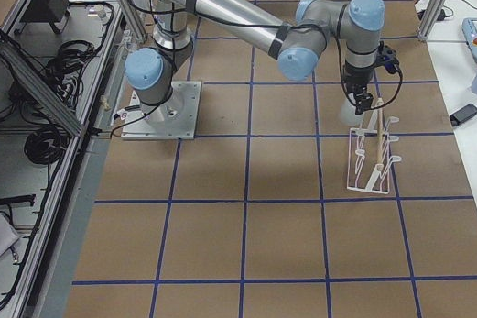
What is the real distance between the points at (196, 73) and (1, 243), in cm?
127.9
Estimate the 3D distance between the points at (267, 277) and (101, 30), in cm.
229.0
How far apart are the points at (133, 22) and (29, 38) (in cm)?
162.2
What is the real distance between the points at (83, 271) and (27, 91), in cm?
110.7
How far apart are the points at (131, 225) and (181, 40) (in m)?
0.592
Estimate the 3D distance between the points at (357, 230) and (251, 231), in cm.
31.9
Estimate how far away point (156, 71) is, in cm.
102.1
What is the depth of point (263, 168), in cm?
112.1
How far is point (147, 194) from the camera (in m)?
1.077
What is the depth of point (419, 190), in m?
1.078
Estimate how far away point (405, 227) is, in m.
1.019
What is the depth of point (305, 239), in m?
1.002
